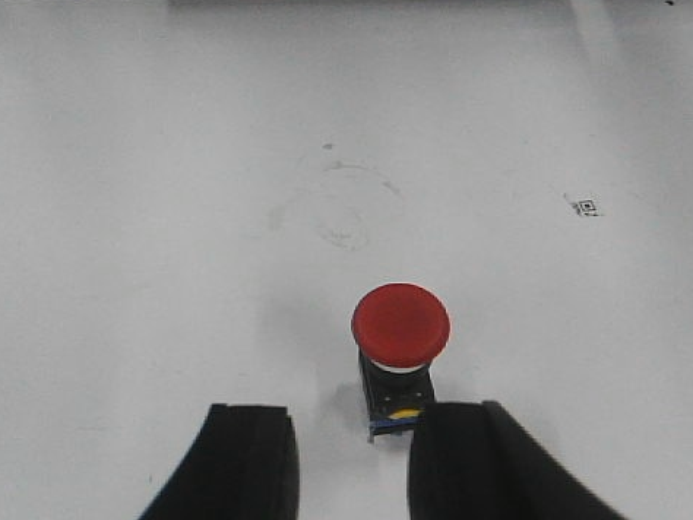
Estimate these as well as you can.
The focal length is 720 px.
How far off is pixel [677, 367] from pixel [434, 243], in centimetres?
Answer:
13.8 cm
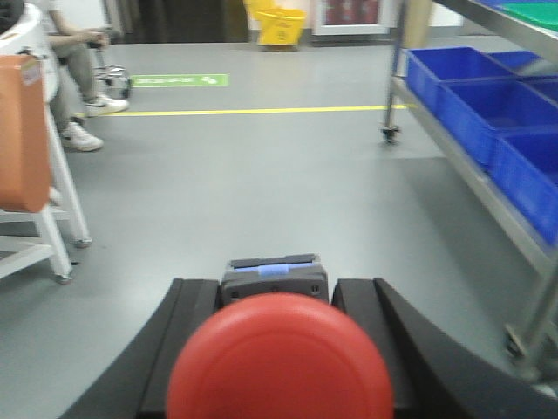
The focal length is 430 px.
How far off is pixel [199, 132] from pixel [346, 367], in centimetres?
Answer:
262.5 cm
